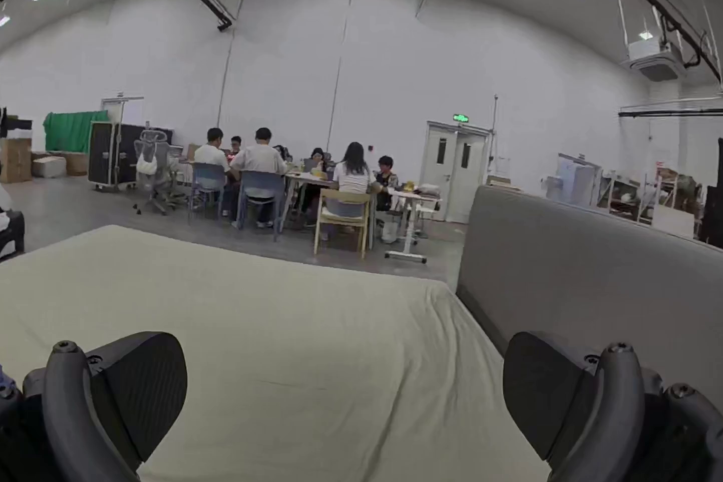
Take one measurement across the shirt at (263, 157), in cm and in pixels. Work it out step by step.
Actual span ≈ 56.2 cm
Edge pixels: (236, 155), (284, 160)
Span in the image = √((284 - 236)² + (160 - 155)²) = 48 px
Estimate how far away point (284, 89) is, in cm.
579.2
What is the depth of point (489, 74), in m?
5.669
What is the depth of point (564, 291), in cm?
55.0
